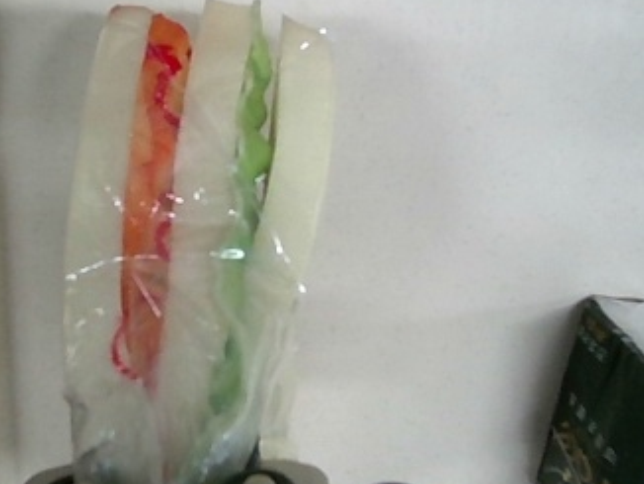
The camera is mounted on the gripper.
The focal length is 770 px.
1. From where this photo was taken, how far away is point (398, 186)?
231 millimeters
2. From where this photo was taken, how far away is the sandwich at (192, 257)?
139 millimeters
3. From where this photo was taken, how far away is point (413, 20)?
215 millimeters
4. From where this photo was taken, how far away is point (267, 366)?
142 millimeters
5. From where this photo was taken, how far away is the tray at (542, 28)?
221 millimeters
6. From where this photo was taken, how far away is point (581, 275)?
250 millimeters
